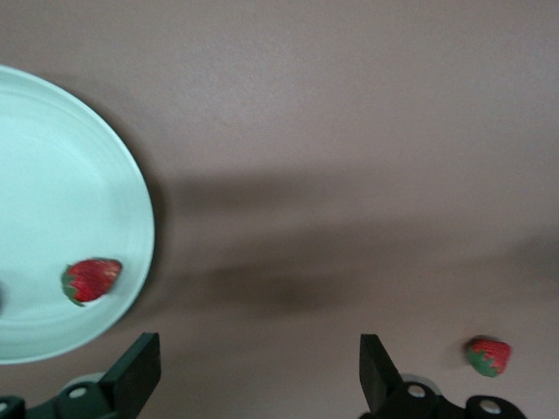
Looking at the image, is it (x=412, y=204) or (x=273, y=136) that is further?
(x=412, y=204)

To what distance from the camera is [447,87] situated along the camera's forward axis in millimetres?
264

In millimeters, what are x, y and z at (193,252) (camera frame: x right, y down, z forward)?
(-69, 31, 263)

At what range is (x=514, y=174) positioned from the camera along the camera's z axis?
28.8cm

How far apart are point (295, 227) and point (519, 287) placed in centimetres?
22.3

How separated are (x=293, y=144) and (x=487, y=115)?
163 mm

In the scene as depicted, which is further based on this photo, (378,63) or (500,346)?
(500,346)

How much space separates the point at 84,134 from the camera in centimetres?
22.8

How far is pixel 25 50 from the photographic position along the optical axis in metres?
0.220

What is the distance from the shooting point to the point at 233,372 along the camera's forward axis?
0.951 feet

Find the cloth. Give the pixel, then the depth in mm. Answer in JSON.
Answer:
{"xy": [349, 175], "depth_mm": 268}

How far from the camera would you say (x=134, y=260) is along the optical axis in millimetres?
244

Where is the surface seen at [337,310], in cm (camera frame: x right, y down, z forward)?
(4.8, 8.4, 29.1)

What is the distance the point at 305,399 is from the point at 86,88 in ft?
1.008

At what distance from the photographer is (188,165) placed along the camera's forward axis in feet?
0.818

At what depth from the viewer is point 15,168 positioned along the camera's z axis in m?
0.229

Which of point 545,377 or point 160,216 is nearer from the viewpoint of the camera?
point 160,216

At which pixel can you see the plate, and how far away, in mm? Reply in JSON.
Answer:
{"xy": [61, 192], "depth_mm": 237}

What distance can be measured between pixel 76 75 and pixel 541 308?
0.440m
